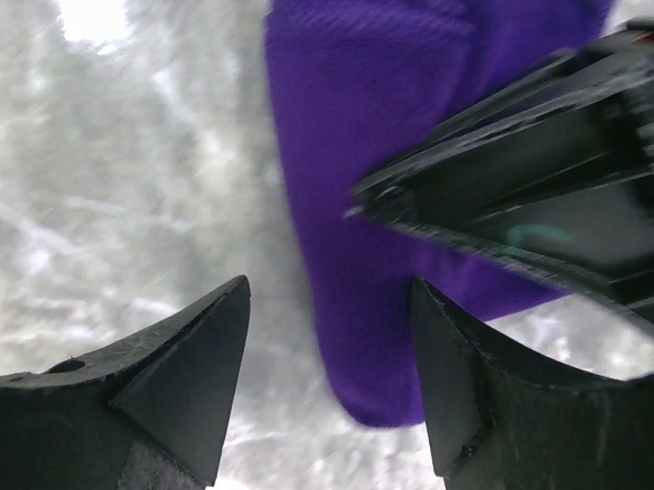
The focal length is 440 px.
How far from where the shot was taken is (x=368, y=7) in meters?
0.141

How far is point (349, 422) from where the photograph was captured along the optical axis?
23.0 centimetres

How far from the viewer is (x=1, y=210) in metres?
0.159

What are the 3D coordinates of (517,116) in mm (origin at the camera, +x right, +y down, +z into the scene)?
(48, -33, 109)

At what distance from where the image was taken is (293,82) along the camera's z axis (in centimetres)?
14.9

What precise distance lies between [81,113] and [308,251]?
9.4cm

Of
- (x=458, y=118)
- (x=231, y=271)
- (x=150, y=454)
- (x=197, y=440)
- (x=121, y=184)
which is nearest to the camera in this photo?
(x=150, y=454)

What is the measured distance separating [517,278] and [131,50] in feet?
0.602

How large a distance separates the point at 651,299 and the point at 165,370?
0.123 m

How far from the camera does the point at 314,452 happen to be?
231 mm

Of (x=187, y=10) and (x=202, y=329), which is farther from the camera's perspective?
(x=187, y=10)

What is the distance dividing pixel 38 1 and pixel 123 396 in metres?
0.139

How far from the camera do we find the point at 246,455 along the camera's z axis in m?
0.221

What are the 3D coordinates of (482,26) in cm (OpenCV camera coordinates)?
(5.8, -8.2, 15.9)

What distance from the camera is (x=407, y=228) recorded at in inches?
5.45

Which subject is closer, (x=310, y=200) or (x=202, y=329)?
(x=202, y=329)

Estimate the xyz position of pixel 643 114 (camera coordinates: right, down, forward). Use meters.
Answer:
(0.070, -0.029, 0.093)

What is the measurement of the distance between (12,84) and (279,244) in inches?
4.22

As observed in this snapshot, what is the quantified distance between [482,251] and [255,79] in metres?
0.102

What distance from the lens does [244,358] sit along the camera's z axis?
0.664ft

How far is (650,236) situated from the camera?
0.113 meters

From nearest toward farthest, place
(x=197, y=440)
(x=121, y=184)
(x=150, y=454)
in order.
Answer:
(x=150, y=454) → (x=197, y=440) → (x=121, y=184)

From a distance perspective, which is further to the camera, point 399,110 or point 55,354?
point 55,354
